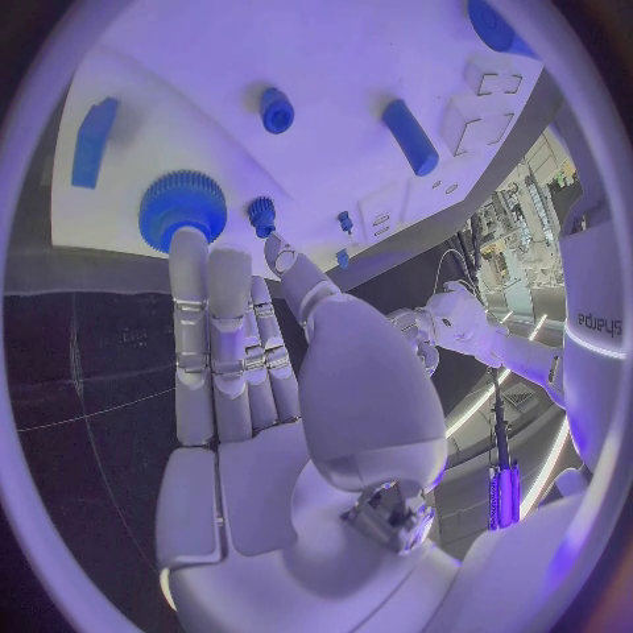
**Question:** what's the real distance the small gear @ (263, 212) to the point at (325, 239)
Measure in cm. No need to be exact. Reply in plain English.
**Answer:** Straight line: 13 centimeters.

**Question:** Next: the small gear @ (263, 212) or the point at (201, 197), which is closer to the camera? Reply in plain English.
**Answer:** Going with the point at (201, 197).

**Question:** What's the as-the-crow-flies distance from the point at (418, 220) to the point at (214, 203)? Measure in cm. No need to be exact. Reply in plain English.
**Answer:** They're about 34 centimeters apart.

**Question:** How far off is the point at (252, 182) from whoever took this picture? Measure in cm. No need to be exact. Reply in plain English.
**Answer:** 11 centimeters from the camera.

